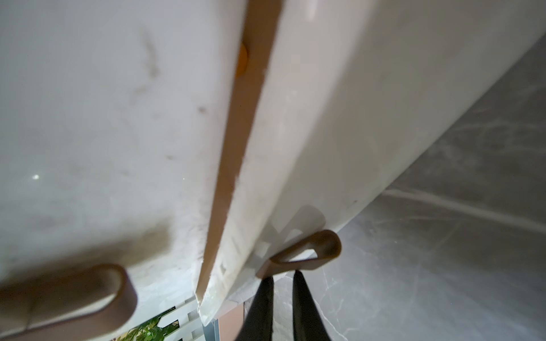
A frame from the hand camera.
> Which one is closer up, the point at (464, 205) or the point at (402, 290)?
point at (464, 205)
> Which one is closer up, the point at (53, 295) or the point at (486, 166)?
point at (53, 295)
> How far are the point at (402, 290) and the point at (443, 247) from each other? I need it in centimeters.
3.2
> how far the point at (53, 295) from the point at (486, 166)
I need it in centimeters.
13.5
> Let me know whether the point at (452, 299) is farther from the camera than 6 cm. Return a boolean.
true
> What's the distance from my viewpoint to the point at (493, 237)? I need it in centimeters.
7.0
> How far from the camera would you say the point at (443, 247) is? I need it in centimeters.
8.2
